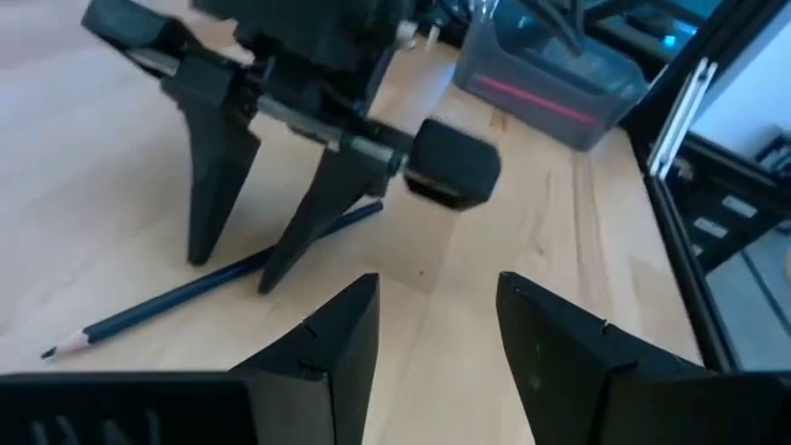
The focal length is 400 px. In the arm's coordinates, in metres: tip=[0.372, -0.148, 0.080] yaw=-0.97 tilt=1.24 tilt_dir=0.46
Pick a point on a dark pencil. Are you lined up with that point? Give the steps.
Dark pencil: pixel (114, 325)
Where the gripper would land if lowered straight down: (343, 420)
Gap right in the image ≈ -0.094 m
Gap up in the image ≈ 0.020 m
Image right, in the arm's axes = (cos(yaw), sin(yaw)) = (cos(-0.97), sin(-0.97)) = (0.565, -0.825)
Image up, in the arm's axes = (-sin(yaw), cos(yaw)) = (0.825, 0.565)
Move = gap right · image right + gap up · image up = -0.094 · (0.565, -0.825) + 0.020 · (0.825, 0.565) = (-0.037, 0.089) m
Target = tip + move = (0.372, -0.148) + (-0.037, 0.089) = (0.335, -0.059) m
Length of the move = √((-0.037)² + 0.089²) = 0.096 m
Lined up (within 0.02 m)? 0.096 ≥ 0.02, so no
